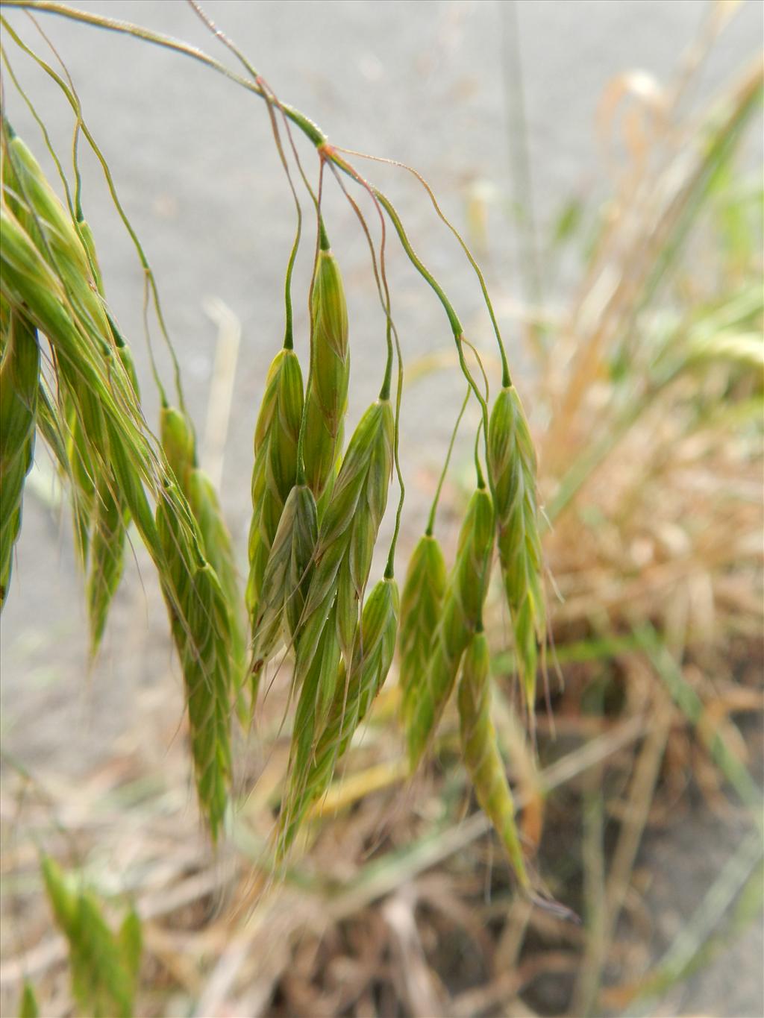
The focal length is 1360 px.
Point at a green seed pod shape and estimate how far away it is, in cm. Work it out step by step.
Location: (200, 652)
Endpoints: (169, 488), (215, 839)
Size in the image = √((215 - 169)² + (839 - 488)²) = 354 px
Physical size ≈ 2.1 cm
Distance from the camera = focal length · physical size / size in the image = 1360 · 2.1 / 354 = 8.1 cm
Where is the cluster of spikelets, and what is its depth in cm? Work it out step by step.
Location: (318, 548)
Endpoints: (282, 853), (323, 232)
Size in the image = √((323 - 282)² + (853 - 232)²) = 622 px
Physical size ≈ 3.4 cm
Distance from the camera = focal length · physical size / size in the image = 1360 · 3.4 / 622 = 7.4 cm
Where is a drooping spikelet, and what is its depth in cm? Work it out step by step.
Location: (104, 485)
Endpoints: (86, 223), (95, 654)
Size in the image = √((95 - 86)² + (654 - 223)²) = 431 px
Physical size ≈ 2.5 cm
Distance from the camera = focal length · physical size / size in the image = 1360 · 2.5 / 431 = 7.9 cm
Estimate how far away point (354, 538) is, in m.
0.073
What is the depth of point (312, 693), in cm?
7.6
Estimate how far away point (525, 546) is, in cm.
8.1
